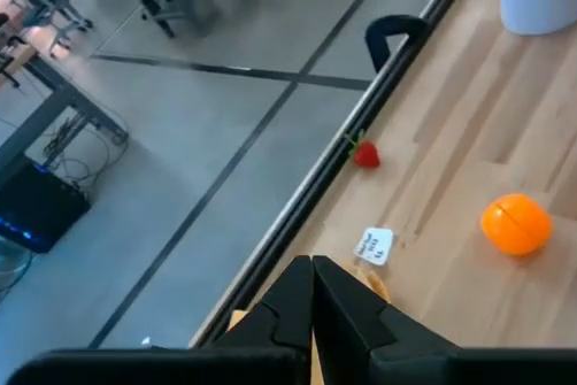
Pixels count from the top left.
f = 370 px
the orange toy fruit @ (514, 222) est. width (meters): 0.054
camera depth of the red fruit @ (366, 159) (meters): 0.469
